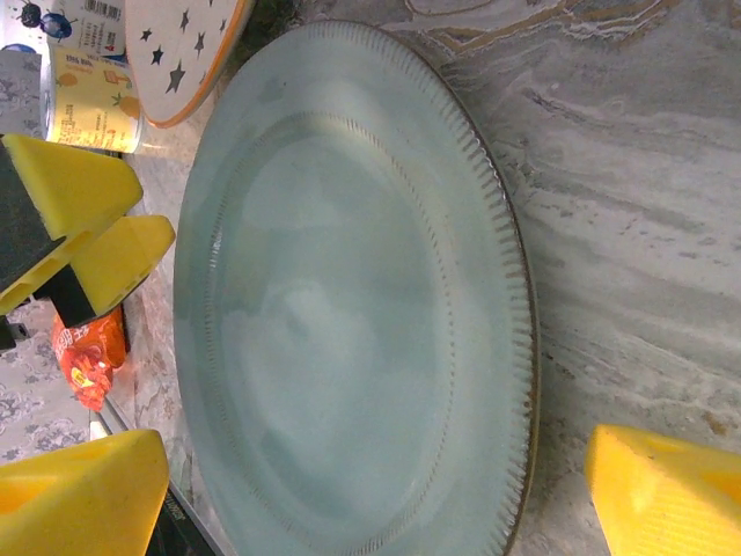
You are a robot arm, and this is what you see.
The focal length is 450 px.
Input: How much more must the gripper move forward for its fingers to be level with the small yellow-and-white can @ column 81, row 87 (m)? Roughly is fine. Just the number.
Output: 0.30
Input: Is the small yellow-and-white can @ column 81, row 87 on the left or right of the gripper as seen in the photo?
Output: left
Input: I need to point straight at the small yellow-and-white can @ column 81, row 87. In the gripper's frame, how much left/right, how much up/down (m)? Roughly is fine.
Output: left: 0.22 / up: 0.06
